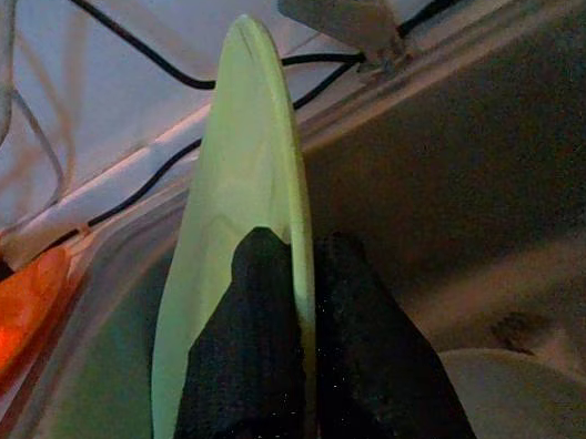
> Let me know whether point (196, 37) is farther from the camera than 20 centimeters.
Yes
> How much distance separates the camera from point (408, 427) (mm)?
56 millimeters from the camera.
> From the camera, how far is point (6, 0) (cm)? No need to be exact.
29 centimeters from the camera.
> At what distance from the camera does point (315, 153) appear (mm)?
It's 297 millimeters away.
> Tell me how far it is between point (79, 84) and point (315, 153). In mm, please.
Somewhere around 202 millimeters.
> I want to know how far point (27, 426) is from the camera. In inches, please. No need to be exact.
8 inches from the camera.
